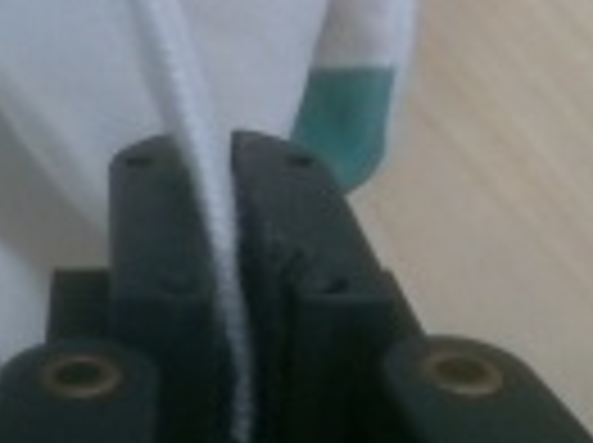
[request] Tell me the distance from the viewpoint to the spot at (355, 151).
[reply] 17 centimeters.
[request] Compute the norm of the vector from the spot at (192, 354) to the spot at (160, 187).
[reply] 2 centimeters.
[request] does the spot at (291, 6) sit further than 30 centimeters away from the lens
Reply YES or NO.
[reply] NO.
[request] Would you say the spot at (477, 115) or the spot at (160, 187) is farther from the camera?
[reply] The spot at (477, 115).
